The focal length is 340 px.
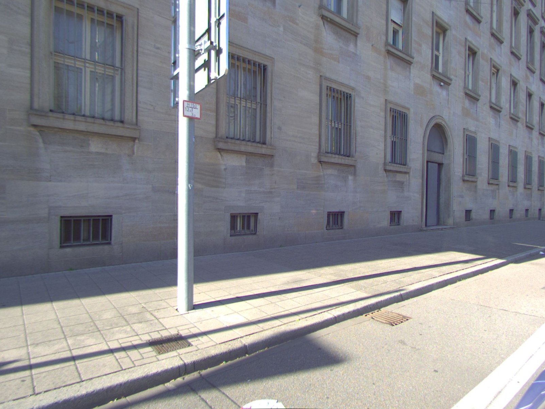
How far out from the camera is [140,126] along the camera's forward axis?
258 inches

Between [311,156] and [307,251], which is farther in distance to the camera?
[311,156]

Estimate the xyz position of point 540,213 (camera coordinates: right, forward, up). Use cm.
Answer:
(1958, 2405, -63)

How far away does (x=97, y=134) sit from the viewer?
6127 mm

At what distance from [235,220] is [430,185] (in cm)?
998

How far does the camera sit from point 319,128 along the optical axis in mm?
9738

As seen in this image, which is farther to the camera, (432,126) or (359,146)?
(432,126)

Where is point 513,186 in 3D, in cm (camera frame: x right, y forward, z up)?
(1487, 2036, 107)

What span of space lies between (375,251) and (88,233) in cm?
646

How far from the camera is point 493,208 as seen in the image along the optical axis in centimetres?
1850

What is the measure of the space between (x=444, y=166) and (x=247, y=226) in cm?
1125

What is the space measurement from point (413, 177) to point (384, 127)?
251 cm

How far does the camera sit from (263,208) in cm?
853

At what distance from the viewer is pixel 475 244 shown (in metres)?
10.2

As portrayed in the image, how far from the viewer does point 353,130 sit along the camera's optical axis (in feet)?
34.9

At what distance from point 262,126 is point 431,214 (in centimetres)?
967

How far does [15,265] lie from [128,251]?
169 cm

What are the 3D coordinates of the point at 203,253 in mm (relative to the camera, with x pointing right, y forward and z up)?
(-1508, 7553, -1031)

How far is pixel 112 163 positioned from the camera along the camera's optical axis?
6366 millimetres

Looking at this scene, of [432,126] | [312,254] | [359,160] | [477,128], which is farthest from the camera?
[477,128]

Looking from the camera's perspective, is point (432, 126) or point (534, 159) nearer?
point (432, 126)

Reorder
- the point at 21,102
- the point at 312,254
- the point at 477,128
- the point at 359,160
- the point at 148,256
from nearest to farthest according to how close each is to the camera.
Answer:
the point at 21,102 → the point at 148,256 → the point at 312,254 → the point at 359,160 → the point at 477,128

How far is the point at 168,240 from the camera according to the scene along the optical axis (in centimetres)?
697
